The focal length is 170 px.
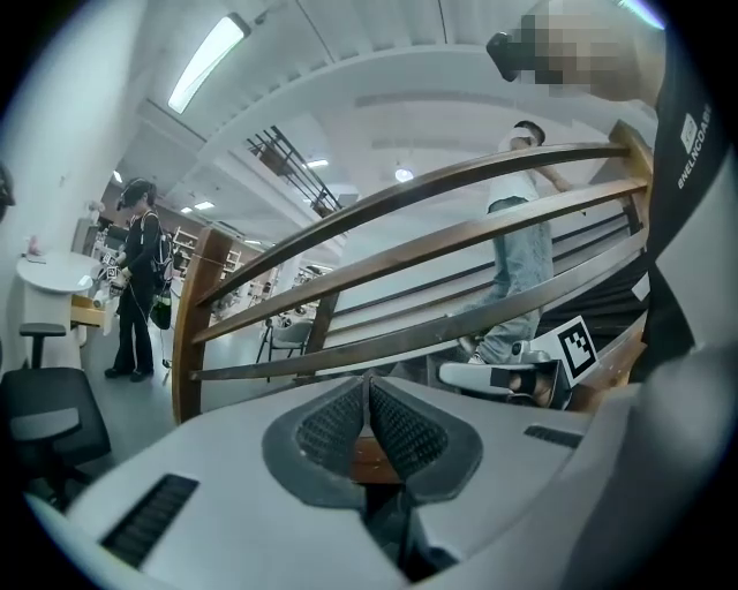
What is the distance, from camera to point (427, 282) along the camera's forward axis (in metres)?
1.807

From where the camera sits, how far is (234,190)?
88.62 inches

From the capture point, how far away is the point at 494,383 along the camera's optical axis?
153 millimetres

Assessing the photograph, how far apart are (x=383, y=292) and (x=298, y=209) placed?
2.548m

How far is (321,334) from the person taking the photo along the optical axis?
198.5cm

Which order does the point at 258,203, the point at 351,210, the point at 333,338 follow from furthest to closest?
1. the point at 258,203
2. the point at 333,338
3. the point at 351,210

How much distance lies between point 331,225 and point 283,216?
320.6 centimetres

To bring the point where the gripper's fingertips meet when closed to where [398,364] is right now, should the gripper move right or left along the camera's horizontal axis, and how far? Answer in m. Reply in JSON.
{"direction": "right", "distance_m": 0.241}

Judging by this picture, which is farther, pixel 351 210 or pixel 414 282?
pixel 414 282

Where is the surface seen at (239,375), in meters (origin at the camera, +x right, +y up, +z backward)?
(-0.492, -0.306, -0.527)

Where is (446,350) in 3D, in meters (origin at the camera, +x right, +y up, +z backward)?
(0.699, -0.530, -1.490)

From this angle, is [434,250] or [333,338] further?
[333,338]

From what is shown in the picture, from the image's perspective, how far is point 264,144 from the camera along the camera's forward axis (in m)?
2.101

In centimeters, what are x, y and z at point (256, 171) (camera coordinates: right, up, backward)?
(-171.8, 184.7, -202.7)

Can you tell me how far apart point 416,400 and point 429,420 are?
1.6cm

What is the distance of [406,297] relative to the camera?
1.818 metres

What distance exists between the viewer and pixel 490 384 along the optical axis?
0.154 meters

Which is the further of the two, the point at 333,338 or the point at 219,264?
the point at 333,338

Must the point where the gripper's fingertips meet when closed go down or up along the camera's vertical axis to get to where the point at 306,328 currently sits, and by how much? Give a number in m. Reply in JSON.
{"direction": "down", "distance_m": 0.353}

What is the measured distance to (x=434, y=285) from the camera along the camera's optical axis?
1761mm

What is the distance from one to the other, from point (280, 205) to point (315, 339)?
246.6 centimetres

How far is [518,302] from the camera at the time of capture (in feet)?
1.024

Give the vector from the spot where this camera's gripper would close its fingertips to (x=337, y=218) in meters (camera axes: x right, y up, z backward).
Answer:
(-0.103, 0.267, -0.357)

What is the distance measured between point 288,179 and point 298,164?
446mm

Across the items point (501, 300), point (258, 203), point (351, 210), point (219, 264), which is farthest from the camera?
point (258, 203)

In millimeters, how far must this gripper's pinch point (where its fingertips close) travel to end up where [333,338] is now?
2000
